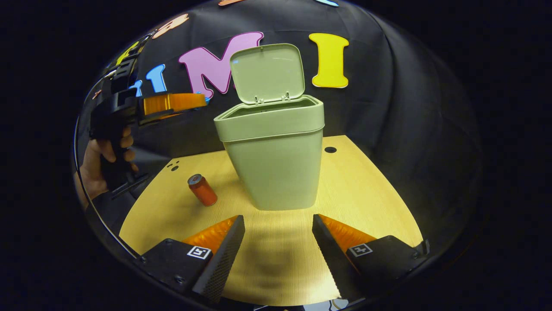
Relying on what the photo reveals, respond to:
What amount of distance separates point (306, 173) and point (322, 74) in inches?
17.16

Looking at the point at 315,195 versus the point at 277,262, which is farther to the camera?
the point at 315,195

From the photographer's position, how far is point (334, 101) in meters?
0.495

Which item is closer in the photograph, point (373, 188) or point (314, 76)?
point (373, 188)

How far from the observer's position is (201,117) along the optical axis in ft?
1.785

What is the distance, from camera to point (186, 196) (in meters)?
0.459

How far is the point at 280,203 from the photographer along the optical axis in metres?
0.339

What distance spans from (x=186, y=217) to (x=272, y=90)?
53.0 cm

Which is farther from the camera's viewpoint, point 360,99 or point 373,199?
point 360,99

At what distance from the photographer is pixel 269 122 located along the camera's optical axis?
0.679ft

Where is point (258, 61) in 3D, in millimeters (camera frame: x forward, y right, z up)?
(279, -46, 296)

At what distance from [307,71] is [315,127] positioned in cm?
37.1

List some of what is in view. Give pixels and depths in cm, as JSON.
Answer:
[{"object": "bin", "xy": [274, 160], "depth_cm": 25.2}, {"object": "lid", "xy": [267, 71], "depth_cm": 30.0}]

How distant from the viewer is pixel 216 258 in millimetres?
64

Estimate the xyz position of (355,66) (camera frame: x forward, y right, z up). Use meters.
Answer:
(0.358, 0.321, 0.423)

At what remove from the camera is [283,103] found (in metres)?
0.344

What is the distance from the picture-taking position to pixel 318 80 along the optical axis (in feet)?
1.406

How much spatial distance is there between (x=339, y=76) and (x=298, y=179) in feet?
1.568
